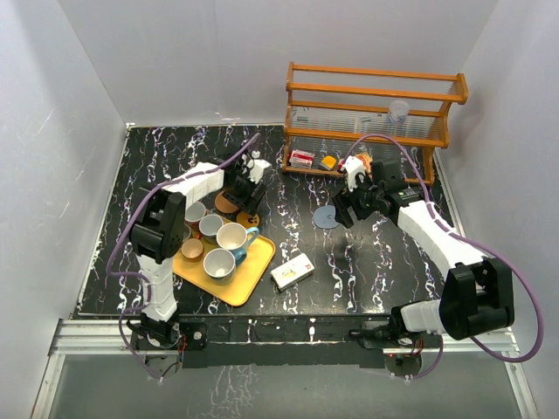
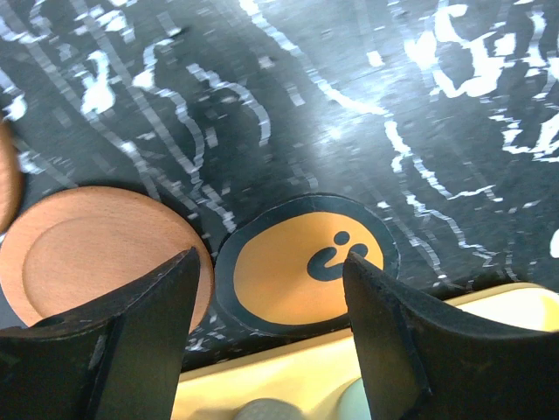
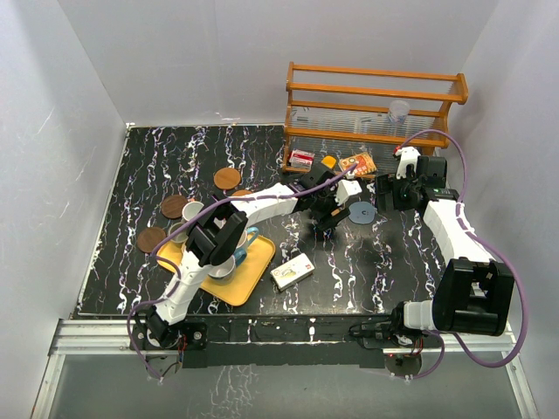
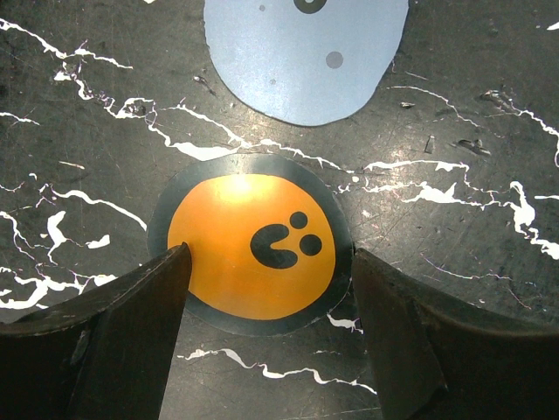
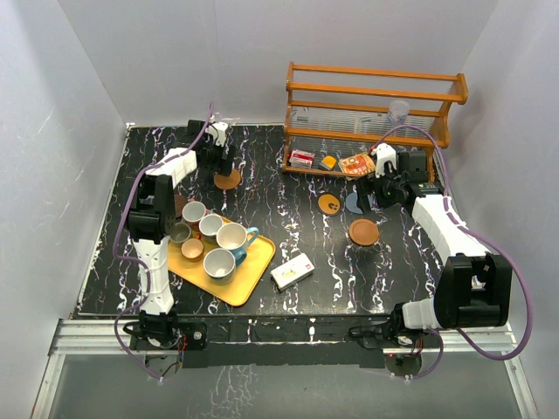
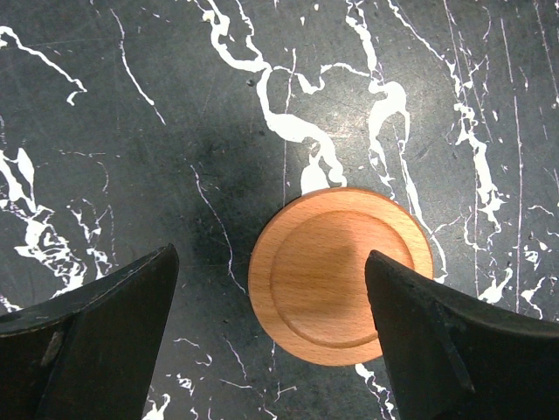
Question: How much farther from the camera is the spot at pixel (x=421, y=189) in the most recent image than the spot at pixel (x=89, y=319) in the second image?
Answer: 94 millimeters.

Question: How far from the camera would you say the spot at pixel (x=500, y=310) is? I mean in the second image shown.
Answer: 185 millimeters.

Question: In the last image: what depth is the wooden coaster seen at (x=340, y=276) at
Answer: 166 millimeters.

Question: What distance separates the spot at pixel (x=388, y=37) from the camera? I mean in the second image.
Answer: 128 millimeters.

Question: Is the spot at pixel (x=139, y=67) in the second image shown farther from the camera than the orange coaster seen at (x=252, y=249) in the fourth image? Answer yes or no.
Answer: No.

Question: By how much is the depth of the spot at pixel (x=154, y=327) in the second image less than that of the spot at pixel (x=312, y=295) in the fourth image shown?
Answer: 61 millimeters.

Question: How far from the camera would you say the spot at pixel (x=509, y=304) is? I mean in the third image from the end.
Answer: 153 millimeters.

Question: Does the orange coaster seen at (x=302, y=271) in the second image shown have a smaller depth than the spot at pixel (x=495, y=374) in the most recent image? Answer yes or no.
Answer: No.

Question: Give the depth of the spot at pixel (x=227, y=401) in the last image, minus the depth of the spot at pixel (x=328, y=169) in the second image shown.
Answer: 35 millimeters.

